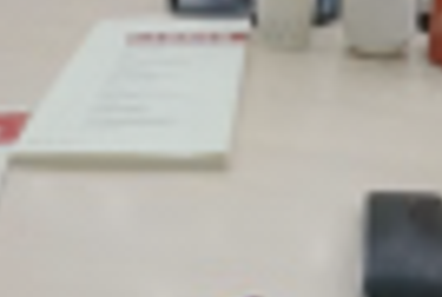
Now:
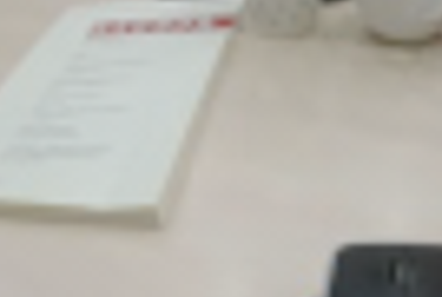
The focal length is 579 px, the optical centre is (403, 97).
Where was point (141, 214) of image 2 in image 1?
[214, 159]
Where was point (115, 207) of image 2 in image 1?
[194, 155]
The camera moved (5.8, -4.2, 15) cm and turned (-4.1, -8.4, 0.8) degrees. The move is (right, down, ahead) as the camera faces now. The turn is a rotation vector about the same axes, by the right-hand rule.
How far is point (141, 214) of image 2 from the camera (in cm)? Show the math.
Match in image 1: (214, 159)
Lens distortion: too large to triangulate
Estimated depth: about 27.0 cm
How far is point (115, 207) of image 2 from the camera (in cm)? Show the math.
Match in image 1: (194, 155)
Lens distortion: too large to triangulate
Estimated depth: about 26.8 cm
